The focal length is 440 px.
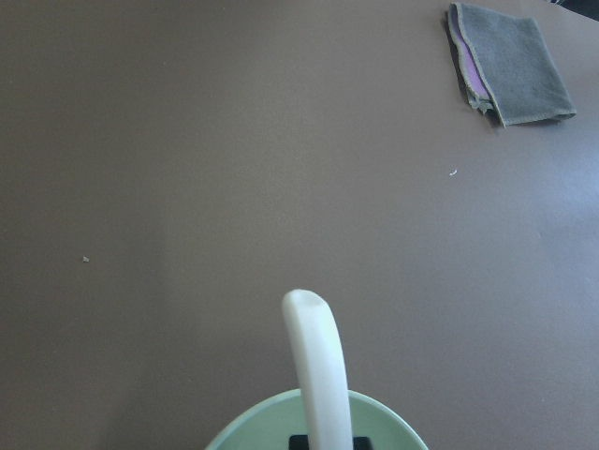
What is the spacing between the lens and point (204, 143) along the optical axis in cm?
28.5

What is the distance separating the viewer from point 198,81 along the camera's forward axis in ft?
0.986

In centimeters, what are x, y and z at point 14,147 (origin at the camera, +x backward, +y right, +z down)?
(-24.1, -15.9, -4.4)

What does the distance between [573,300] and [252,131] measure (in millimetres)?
294

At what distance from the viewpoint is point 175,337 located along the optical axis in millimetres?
237

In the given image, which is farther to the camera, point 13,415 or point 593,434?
point 593,434

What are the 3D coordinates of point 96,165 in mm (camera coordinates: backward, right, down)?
(-254, -119, -36)

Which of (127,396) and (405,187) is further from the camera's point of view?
(405,187)

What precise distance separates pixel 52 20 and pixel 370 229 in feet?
0.817

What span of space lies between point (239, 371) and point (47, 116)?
185 millimetres

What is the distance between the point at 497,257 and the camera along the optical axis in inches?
13.56

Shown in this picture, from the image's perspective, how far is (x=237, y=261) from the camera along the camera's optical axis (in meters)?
0.265

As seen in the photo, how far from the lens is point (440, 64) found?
0.403 metres

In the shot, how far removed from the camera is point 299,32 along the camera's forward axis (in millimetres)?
352

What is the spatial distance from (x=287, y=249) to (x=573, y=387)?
0.243 m

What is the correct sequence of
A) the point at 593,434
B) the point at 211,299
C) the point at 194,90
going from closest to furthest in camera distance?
the point at 211,299 < the point at 194,90 < the point at 593,434

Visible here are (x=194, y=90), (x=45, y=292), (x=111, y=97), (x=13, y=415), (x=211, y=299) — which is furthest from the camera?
(x=194, y=90)

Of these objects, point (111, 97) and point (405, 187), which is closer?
point (111, 97)

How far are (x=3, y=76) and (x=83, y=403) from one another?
19.1 centimetres

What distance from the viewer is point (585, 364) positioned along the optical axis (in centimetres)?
33.9

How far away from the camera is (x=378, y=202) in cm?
32.0

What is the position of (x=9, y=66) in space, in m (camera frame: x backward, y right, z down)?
(-0.256, -0.172, -0.096)

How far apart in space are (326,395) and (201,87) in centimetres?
23.8
